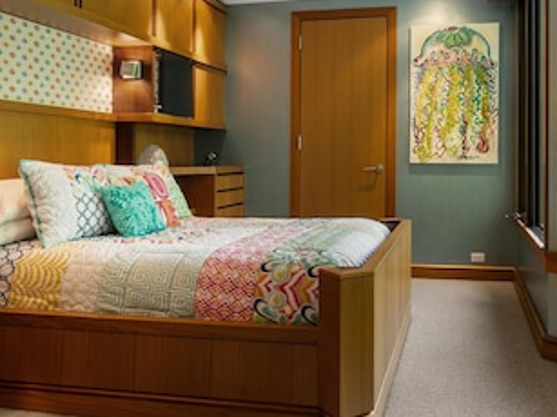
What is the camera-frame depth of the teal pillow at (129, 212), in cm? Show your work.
Edge pixels: (122, 183), (144, 236)
Actual span parallel to the image plane ≈ 29.0 cm
Span in pixels = √((144 - 122)² + (236 - 183)²) = 57 px
Focal length ≈ 550 px
Depth = focal length × actual span / span in pixels = 550 × 29.0 / 57 = 279.8 cm
